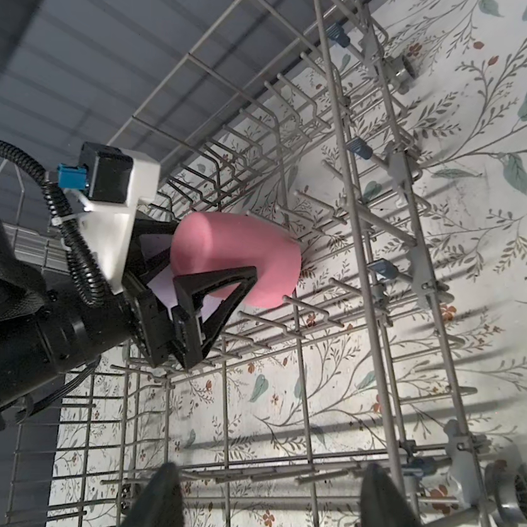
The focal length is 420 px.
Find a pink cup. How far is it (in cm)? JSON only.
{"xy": [237, 245], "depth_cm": 35.0}
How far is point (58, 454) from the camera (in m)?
0.774
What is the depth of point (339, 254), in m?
0.428
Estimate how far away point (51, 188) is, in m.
0.270
